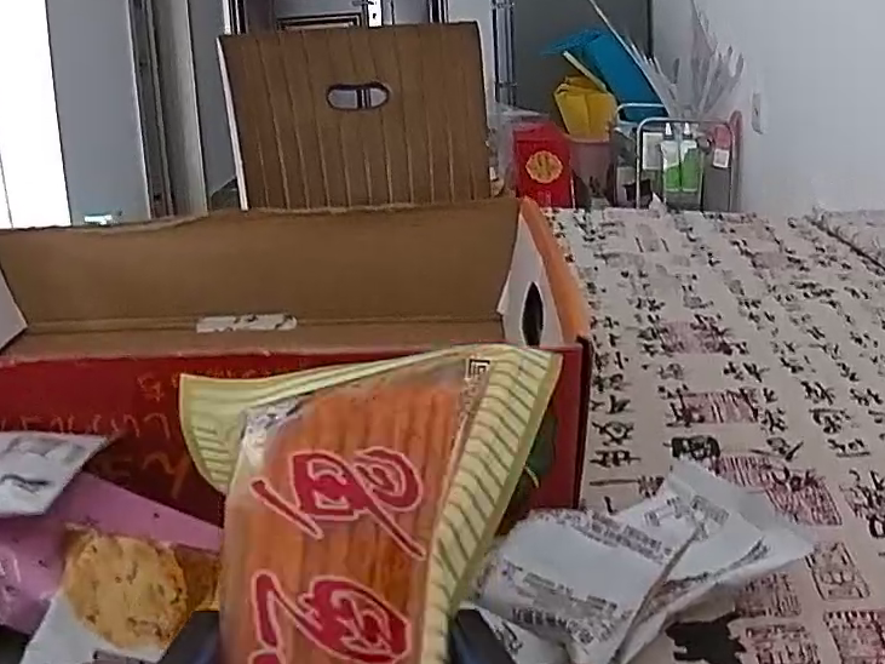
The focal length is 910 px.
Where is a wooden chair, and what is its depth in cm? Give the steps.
Location: (360, 115)
Endpoints: (235, 125), (486, 112)
Apparent size = √((486 − 235)² + (125 − 112)²) = 251 px
Real size ≈ 37.2 cm
Distance from the camera = focal length × real size / apparent size = 910 × 37.2 / 251 = 134.9 cm
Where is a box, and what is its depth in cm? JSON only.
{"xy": [45, 394], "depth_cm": 29.5}
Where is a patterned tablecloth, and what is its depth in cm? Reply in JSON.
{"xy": [880, 515], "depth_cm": 29.1}
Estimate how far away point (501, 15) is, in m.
2.894
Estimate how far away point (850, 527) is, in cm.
28.7
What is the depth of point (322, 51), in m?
1.254
